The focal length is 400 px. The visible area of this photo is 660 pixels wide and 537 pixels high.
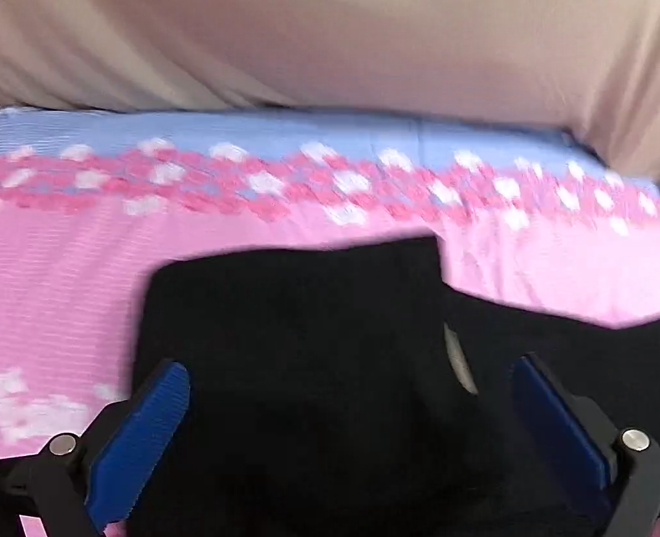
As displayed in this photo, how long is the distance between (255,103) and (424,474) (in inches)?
17.43

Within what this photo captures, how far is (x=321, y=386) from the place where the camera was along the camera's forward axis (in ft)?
0.752

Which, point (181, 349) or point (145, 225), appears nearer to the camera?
point (181, 349)

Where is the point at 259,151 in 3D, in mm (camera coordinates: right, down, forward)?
(-80, -132, 435)

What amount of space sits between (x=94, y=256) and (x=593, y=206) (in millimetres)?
594

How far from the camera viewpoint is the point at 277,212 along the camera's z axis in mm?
363

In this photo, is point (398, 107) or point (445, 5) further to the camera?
point (398, 107)

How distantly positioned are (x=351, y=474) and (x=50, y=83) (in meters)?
0.566

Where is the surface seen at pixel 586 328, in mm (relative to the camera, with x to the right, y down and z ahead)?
(223, 55, 295)

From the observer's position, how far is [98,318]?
25.1 centimetres

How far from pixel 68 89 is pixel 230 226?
0.338 meters

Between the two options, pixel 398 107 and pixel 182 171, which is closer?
pixel 182 171

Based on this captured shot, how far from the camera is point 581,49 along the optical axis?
1.205 feet

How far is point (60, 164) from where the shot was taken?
373 mm

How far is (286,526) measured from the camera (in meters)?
0.172

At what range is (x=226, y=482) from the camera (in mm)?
183

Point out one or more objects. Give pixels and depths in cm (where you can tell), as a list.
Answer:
- blue band (252, 133)
- black pants (336, 418): 21.7 cm

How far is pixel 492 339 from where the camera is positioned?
0.908 feet
